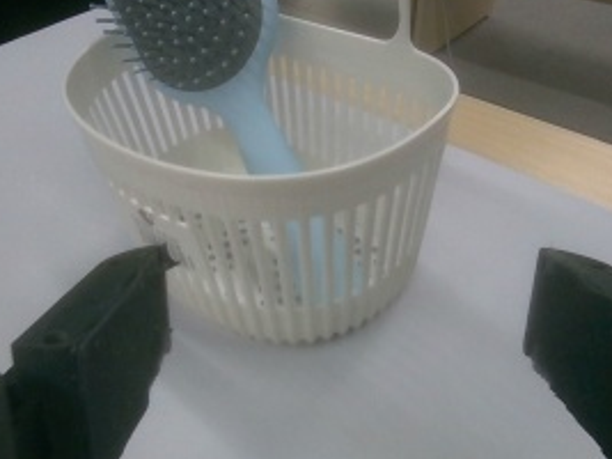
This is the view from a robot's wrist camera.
Weighing the point at x=386, y=232 against the point at x=65, y=389 for camera distance, the nearer is the point at x=65, y=389.
Weighing the point at x=372, y=416 against the point at x=26, y=111 for camera distance, the nearer is the point at x=372, y=416.
Weighing the point at x=482, y=235 against the point at x=365, y=1 for camera distance, the nearer is the point at x=482, y=235.
Looking through the camera, the point at x=571, y=448 is about 18.9 centimeters away.
Measured point to point, the point at x=482, y=235 and the point at x=365, y=1 are 212.3 centimeters apart.
The vector from the point at x=386, y=232 to the point at x=26, y=111 has a length of 33.4 centimeters.
